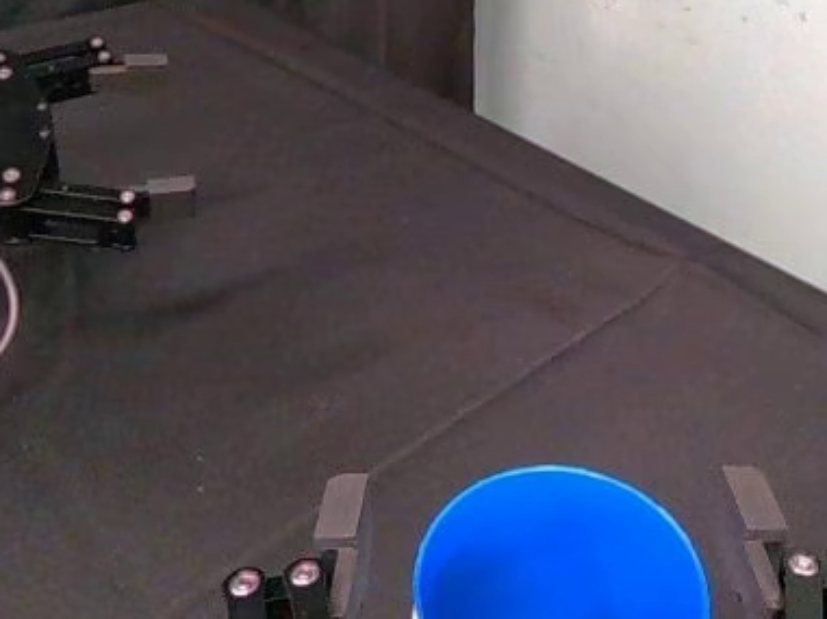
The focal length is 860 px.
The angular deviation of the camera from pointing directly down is 52 degrees.
